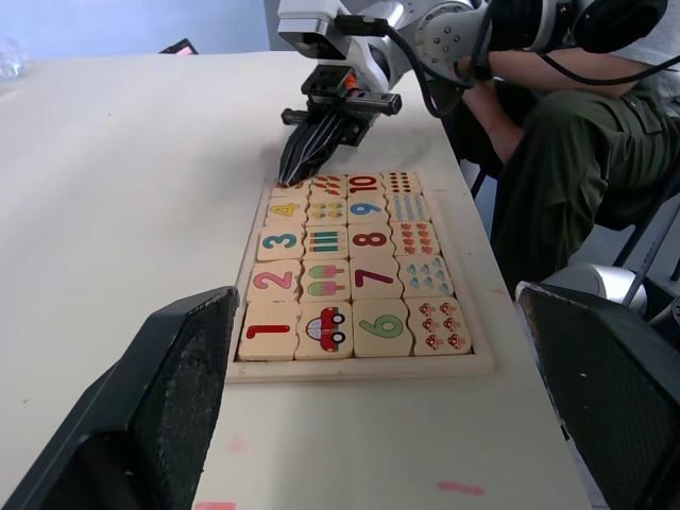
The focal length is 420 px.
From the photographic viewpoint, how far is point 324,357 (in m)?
0.20

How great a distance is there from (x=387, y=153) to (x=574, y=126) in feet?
1.93

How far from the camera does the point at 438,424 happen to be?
0.18m

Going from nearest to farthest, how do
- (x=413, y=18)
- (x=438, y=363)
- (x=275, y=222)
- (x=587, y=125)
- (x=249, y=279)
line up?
(x=438, y=363) < (x=249, y=279) < (x=275, y=222) < (x=413, y=18) < (x=587, y=125)

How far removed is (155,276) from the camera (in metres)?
0.26

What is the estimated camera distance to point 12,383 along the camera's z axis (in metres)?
0.20

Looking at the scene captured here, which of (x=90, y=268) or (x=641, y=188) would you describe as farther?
(x=641, y=188)

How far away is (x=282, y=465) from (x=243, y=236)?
16.3 centimetres

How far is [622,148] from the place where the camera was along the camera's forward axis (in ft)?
2.73

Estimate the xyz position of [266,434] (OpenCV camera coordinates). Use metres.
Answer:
(-0.032, 0.076, 0.177)

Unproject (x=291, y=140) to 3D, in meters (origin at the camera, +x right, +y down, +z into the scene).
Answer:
(-0.042, -0.096, 0.355)

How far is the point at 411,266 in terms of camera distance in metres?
0.25

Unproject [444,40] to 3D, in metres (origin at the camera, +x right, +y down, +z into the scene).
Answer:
(0.088, -0.181, 0.352)

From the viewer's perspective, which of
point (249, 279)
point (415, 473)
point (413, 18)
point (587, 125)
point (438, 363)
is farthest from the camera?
point (587, 125)

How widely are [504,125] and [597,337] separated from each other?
3.065ft

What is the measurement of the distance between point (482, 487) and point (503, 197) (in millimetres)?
831

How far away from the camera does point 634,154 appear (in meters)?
0.85

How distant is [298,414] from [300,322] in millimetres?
51

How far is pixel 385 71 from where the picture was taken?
36.2 centimetres

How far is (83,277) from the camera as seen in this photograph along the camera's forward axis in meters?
0.26

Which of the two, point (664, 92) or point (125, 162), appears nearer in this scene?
point (125, 162)

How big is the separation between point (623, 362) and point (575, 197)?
87.2 centimetres

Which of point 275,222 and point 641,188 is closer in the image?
point 275,222
